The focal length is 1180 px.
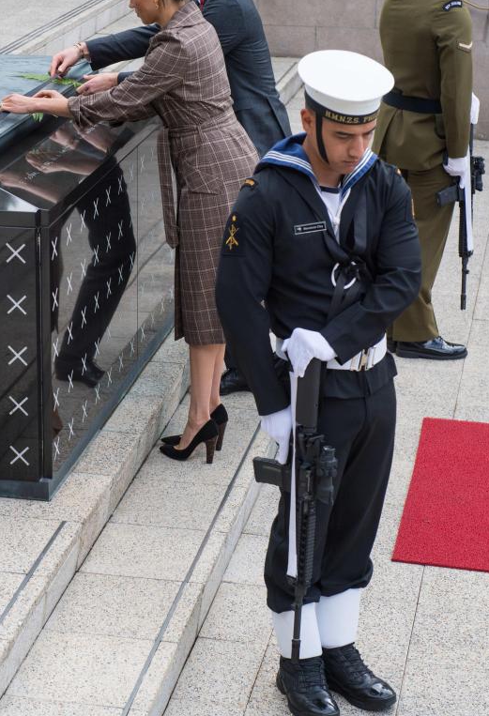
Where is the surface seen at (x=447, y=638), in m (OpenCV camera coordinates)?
(0.66, 0.92, 3.91)

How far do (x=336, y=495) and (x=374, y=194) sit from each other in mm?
843

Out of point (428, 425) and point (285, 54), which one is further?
point (285, 54)

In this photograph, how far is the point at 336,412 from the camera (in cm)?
318

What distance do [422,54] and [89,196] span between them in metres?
2.14

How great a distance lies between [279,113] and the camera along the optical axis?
16.4 feet

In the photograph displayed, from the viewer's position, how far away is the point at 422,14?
5524 millimetres

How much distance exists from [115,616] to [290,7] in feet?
25.2

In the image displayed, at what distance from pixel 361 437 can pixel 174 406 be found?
208cm

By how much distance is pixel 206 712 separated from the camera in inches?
138

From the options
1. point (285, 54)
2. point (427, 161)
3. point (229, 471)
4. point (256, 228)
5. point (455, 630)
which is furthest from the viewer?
point (285, 54)

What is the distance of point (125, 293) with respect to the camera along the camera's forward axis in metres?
4.96

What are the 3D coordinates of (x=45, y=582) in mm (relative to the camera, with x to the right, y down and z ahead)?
(-597, 673, 3569)

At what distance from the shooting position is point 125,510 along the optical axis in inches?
171

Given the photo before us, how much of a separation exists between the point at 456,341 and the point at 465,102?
132 centimetres

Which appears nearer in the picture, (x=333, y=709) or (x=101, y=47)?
(x=333, y=709)

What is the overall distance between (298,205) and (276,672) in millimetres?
1502

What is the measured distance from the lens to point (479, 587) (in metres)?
4.19

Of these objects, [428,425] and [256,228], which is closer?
[256,228]

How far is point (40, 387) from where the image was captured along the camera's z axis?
3.91 m

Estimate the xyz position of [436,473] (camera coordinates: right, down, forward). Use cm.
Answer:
(80, 48, 498)

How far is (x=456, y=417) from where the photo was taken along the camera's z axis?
5.50m

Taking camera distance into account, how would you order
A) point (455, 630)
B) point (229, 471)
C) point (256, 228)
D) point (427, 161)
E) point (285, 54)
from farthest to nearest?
1. point (285, 54)
2. point (427, 161)
3. point (229, 471)
4. point (455, 630)
5. point (256, 228)
